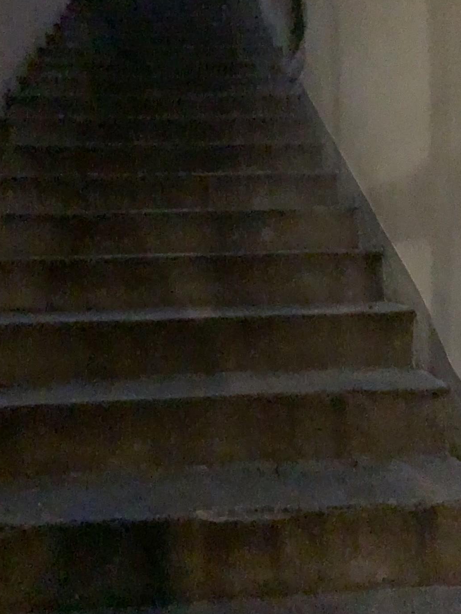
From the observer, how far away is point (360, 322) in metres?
2.22

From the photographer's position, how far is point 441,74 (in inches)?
73.3

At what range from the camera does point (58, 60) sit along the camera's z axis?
4717mm

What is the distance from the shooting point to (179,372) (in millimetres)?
2060

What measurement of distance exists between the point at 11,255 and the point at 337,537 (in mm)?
1585

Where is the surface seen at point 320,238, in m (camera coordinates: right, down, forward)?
(0.34, -0.26, 2.67)

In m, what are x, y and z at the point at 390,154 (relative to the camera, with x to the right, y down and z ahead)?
(0.54, -0.51, 2.38)

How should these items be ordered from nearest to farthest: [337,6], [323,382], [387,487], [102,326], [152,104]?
1. [387,487]
2. [323,382]
3. [102,326]
4. [337,6]
5. [152,104]

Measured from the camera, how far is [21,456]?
1780 mm

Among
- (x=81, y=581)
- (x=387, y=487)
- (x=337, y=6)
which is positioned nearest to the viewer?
(x=81, y=581)

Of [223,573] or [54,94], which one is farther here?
[54,94]

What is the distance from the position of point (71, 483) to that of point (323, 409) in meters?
0.64

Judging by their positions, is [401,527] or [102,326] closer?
[401,527]

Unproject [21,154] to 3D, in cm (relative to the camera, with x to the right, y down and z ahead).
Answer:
(-101, -74, 346)

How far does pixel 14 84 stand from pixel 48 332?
2.59 meters

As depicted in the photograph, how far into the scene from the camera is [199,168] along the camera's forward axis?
11.0 ft

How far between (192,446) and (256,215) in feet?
4.35

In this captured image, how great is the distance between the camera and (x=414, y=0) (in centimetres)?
205

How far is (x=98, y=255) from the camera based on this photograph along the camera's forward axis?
2568mm

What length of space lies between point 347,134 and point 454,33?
1225 millimetres

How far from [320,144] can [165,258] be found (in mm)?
1371

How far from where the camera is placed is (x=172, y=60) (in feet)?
15.5

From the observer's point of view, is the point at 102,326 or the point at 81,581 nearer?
the point at 81,581
